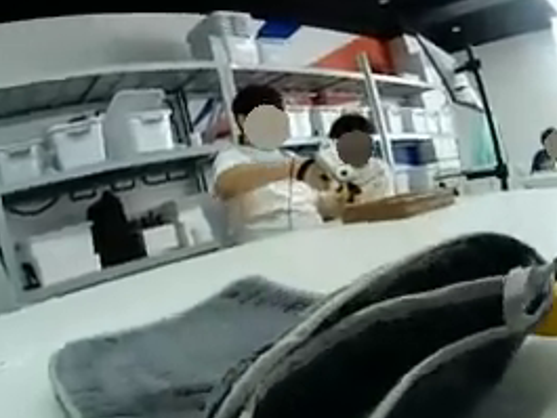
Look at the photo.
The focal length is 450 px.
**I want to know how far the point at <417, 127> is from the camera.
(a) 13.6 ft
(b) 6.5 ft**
a

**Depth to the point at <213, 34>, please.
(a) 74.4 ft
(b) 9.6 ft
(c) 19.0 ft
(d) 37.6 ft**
b

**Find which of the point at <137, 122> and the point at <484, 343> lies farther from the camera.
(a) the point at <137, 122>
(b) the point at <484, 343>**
a

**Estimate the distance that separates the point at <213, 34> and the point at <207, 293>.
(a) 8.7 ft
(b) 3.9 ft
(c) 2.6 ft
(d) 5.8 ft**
a

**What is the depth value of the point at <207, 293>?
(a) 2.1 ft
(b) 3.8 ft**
a

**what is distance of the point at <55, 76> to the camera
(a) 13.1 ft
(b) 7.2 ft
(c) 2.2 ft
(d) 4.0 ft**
b

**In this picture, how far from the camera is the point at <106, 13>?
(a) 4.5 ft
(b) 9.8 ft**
b

